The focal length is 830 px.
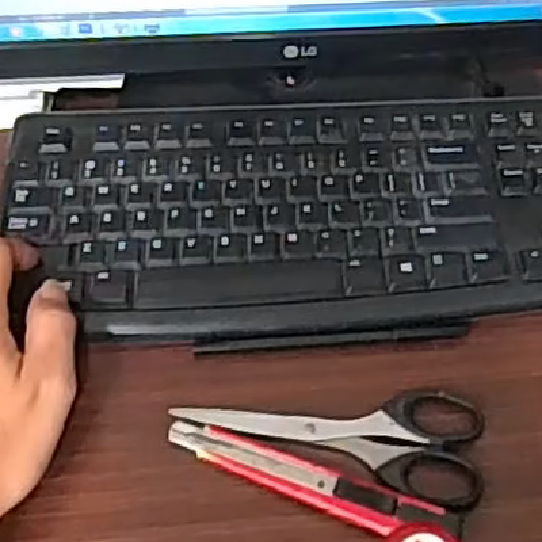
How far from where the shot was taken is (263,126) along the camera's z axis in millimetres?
522

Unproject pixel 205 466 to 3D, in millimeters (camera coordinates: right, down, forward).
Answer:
(-30, 92, 428)

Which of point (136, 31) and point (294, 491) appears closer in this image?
point (294, 491)

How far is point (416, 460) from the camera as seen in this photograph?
426 mm

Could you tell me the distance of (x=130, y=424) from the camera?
0.444 metres

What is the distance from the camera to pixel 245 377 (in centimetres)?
45.5

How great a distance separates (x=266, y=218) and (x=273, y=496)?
152 millimetres

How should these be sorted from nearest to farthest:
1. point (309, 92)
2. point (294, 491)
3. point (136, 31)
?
point (294, 491)
point (136, 31)
point (309, 92)

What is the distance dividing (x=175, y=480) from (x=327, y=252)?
0.465 feet

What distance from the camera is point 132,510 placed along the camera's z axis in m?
0.419

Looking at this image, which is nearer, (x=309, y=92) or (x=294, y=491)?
(x=294, y=491)

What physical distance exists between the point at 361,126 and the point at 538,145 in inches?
4.44

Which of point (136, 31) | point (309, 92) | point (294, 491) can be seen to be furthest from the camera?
point (309, 92)

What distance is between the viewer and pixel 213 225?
48.8 cm

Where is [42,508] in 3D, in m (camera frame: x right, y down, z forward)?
(-0.105, 0.107, 0.423)

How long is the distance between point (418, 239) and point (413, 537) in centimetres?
18.8

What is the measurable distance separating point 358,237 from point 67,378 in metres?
0.173

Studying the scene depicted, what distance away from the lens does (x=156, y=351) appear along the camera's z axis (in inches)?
18.34

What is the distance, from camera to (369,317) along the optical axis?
0.463 m

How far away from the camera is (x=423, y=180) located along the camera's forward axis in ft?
1.640

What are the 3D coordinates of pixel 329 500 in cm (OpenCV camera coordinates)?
(2.9, 10.4, 41.3)

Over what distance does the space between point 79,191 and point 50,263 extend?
0.048m

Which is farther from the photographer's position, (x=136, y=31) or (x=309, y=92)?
(x=309, y=92)
